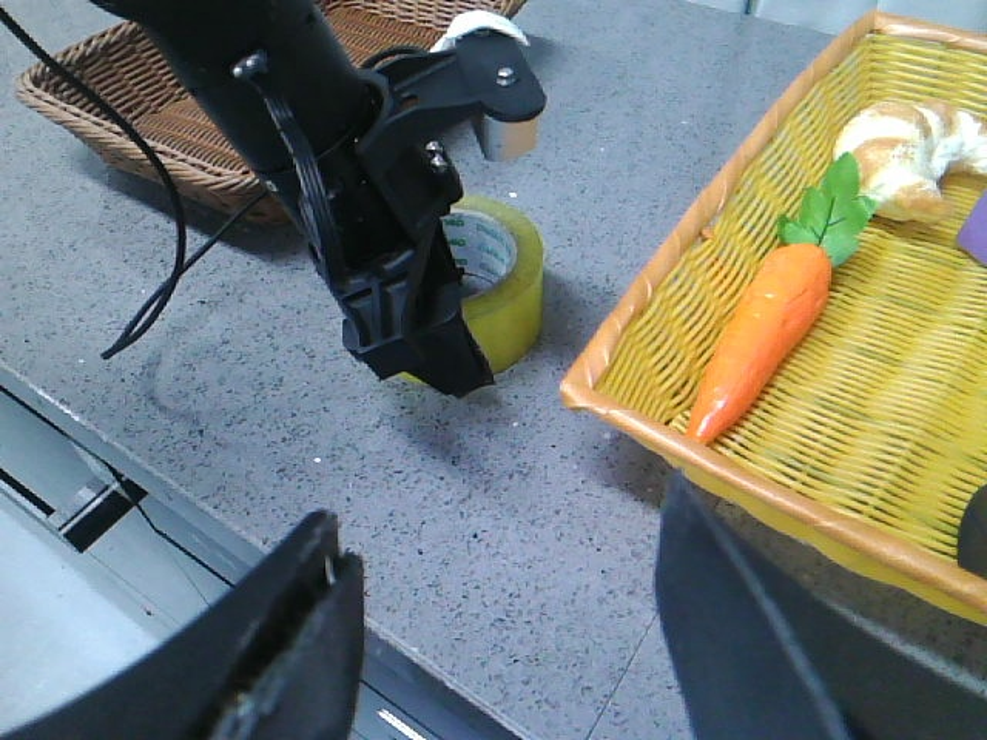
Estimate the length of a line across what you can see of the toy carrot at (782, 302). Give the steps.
Actual size ≈ 3.7 cm
Endpoints: (749, 284), (814, 320)
Size in pixels = √((814 - 749)² + (320 - 284)²) = 74 px
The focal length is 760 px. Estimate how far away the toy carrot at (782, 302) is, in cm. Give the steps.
Depth = focal length × actual size / size in pixels = 760 × 3.7 / 74 = 38.0 cm
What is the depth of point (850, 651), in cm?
7.3
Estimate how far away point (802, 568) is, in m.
0.333
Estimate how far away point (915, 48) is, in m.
0.491
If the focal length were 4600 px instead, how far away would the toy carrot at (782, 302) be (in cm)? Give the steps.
Depth = focal length × actual size / size in pixels = 4600 × 3.7 / 74 = 230.0 cm
